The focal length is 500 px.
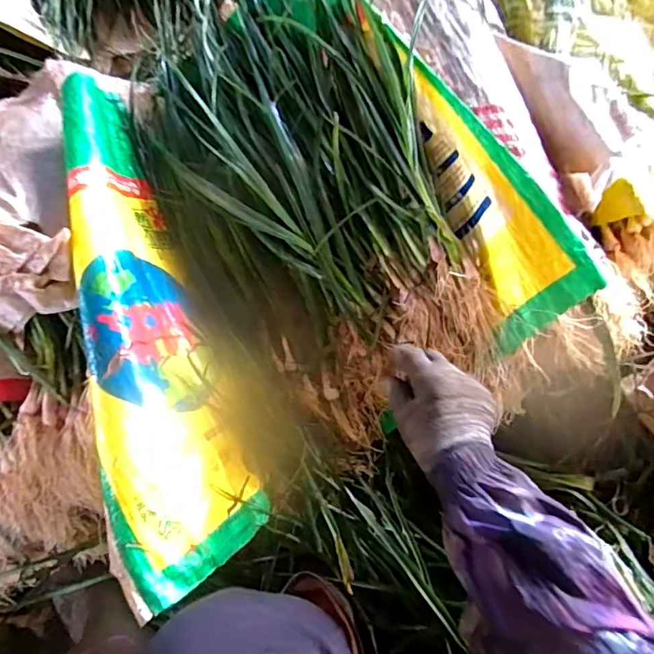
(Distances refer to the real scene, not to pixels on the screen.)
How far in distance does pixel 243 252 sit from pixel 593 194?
38.3cm

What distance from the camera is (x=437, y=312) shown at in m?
0.53

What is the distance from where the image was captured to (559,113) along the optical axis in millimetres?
589

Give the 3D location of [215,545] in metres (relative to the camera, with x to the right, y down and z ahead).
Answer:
(-0.106, 0.208, 0.465)

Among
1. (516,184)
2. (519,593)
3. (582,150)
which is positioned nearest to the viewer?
(519,593)

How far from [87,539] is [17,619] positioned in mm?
242

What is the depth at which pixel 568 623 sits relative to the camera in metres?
0.31

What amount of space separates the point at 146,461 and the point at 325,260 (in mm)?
283

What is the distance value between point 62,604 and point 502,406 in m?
0.60

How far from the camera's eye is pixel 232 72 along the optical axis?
2.052ft

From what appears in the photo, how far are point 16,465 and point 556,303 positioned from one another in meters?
0.56

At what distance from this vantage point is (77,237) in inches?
20.53

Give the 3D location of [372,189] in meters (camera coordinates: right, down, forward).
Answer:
(0.051, -0.153, 0.576)

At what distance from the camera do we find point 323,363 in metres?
0.58

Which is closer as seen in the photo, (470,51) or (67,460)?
(67,460)

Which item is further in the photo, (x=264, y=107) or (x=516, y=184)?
(x=264, y=107)

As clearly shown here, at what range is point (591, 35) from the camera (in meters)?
0.64

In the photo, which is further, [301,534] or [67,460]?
[301,534]

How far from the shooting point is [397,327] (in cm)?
54.4

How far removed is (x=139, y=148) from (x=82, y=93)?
0.09 metres

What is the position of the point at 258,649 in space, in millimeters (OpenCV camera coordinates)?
(-34, 161, 243)

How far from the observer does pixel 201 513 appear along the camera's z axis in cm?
46.8

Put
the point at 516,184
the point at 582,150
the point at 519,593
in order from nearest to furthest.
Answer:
1. the point at 519,593
2. the point at 516,184
3. the point at 582,150
